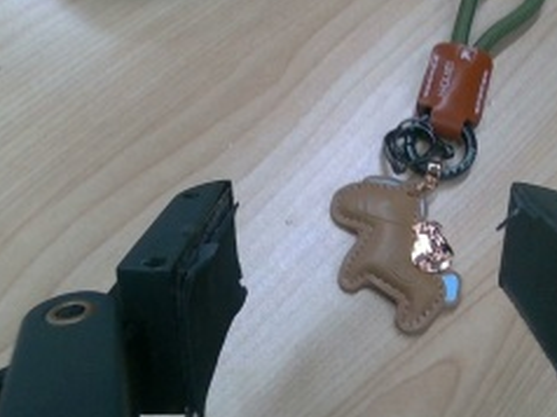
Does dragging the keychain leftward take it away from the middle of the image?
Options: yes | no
no

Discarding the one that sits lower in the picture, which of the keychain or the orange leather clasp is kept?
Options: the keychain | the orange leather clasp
the orange leather clasp

